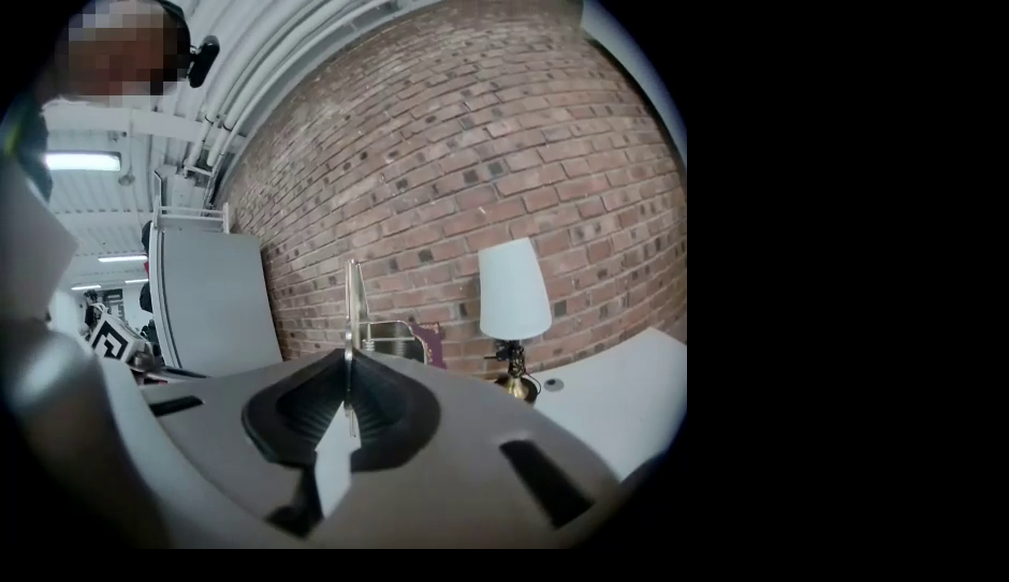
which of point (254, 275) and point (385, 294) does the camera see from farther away point (254, 275)
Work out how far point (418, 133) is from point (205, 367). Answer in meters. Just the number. 1.194
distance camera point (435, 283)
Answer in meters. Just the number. 0.438
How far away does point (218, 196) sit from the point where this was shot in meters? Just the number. 1.671
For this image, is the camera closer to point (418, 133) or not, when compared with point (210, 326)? yes
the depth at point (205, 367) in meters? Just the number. 0.497
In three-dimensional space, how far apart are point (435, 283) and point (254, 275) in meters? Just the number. 0.831
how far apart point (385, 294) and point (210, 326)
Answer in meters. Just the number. 0.740
